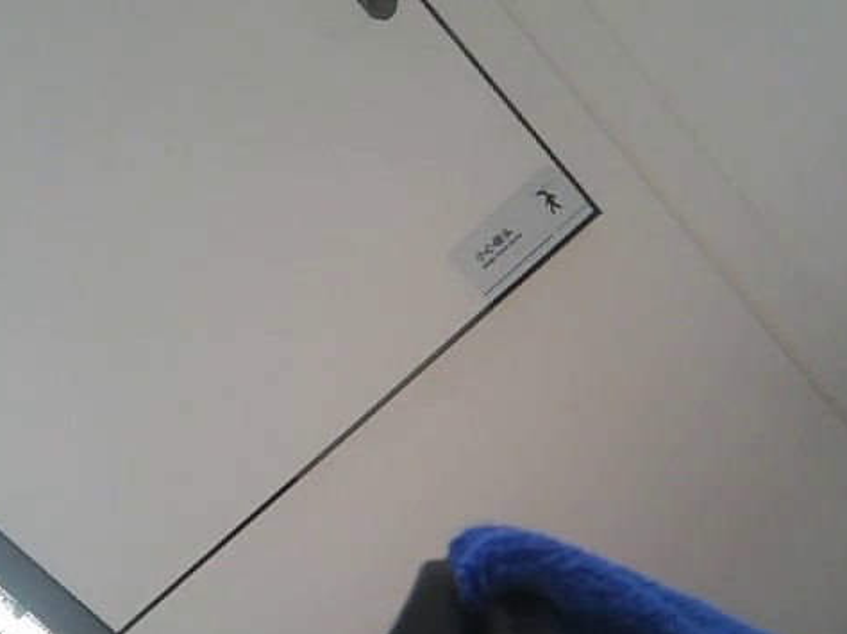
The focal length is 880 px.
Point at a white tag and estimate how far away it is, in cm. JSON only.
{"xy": [545, 209], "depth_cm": 92.2}
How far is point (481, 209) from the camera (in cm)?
91.8
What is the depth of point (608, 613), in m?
0.104
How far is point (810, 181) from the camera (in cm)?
92.9
